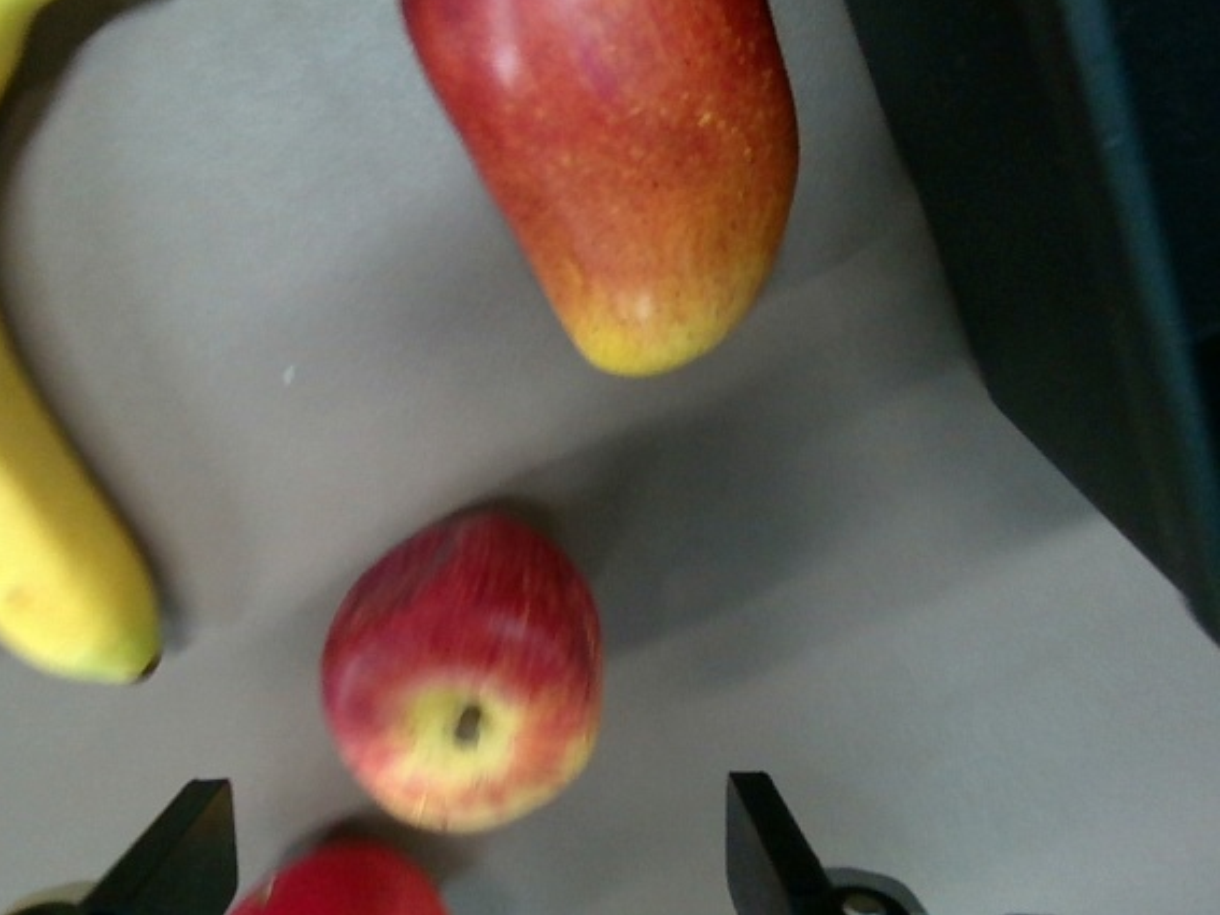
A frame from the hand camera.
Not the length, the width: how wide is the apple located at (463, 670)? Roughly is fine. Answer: Best guess: 7 cm.
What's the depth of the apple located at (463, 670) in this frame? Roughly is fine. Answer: The depth is 18 cm.
